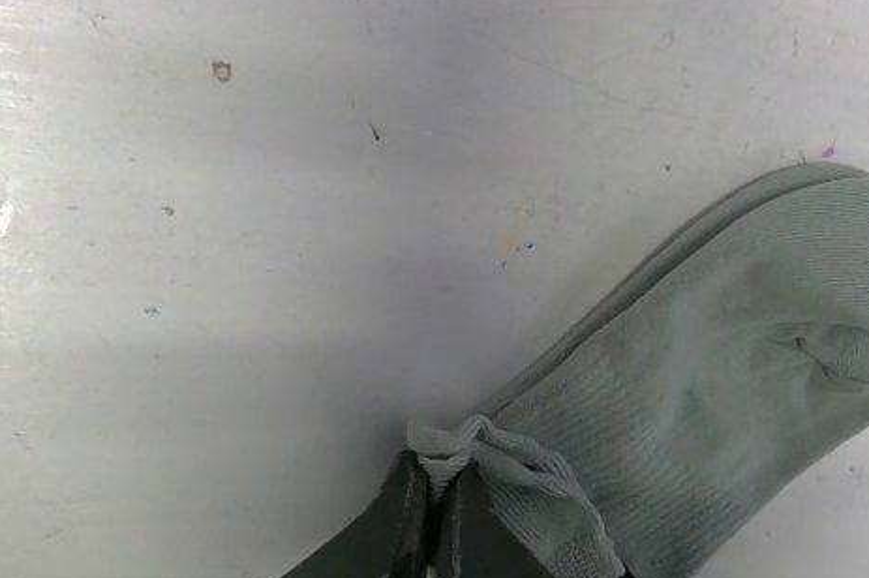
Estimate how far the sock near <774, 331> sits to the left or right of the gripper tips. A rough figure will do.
right 7 cm
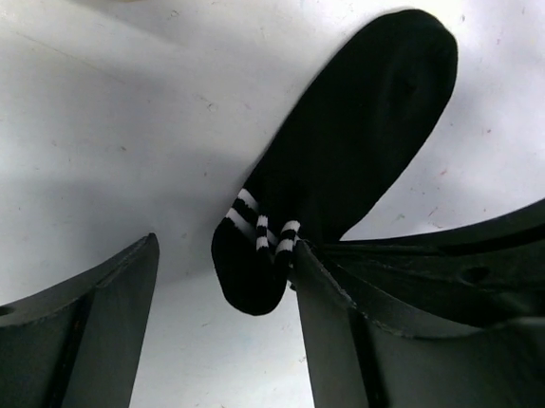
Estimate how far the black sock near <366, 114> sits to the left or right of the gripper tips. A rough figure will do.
right 6 cm
